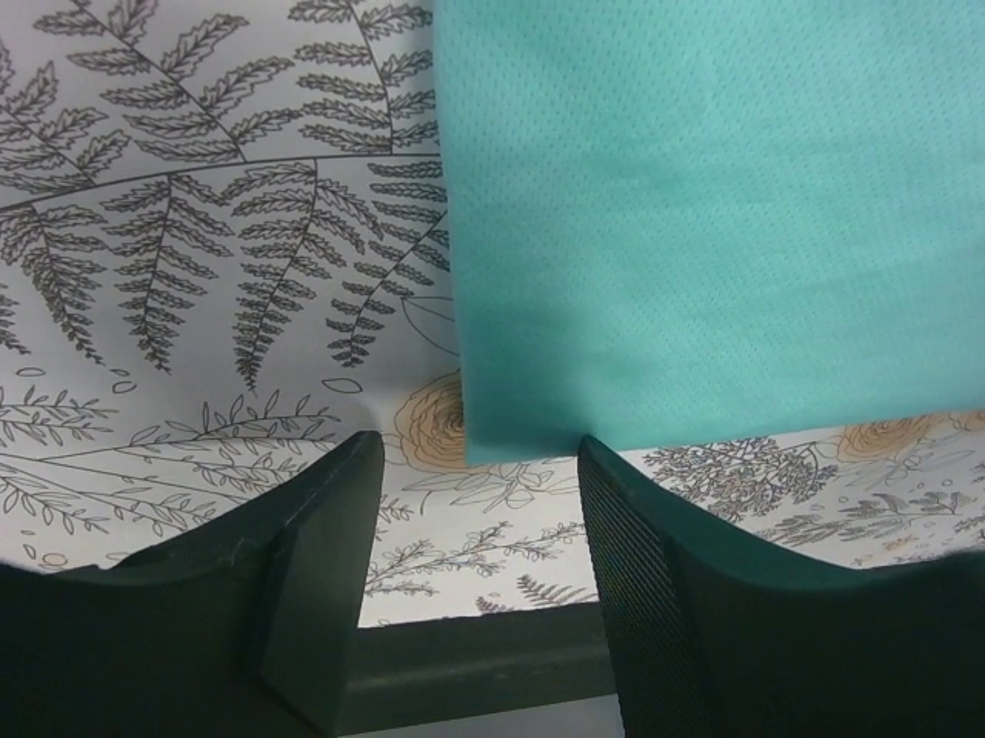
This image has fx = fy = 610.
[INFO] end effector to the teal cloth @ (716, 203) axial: 0.8 centimetres.
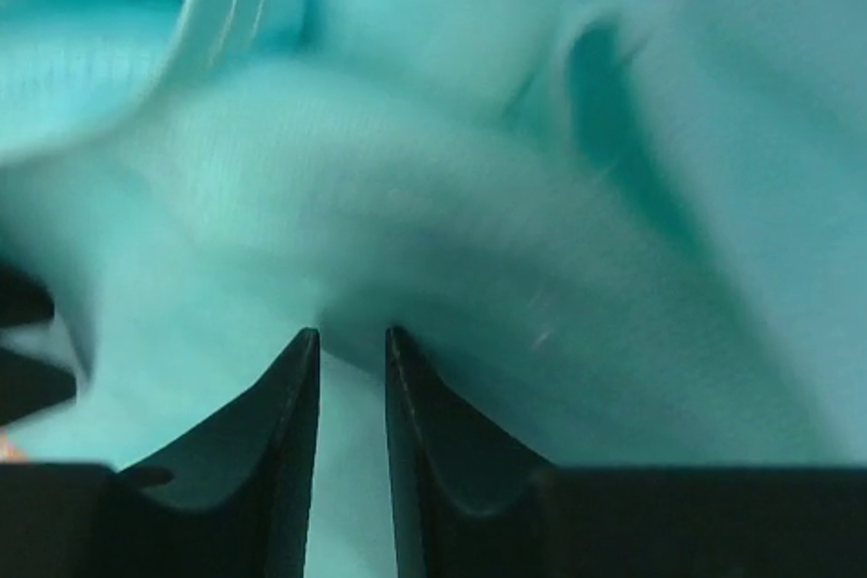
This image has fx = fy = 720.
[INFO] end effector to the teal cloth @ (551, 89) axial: 1.2 centimetres.
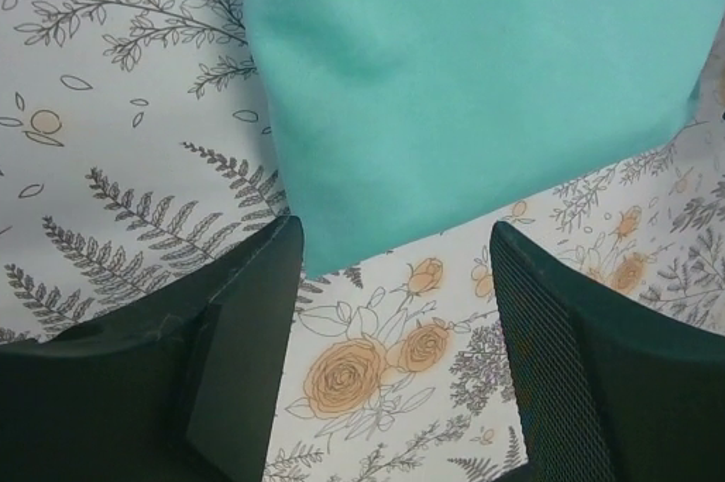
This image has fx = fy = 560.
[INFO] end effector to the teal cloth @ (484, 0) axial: 9.1 centimetres.
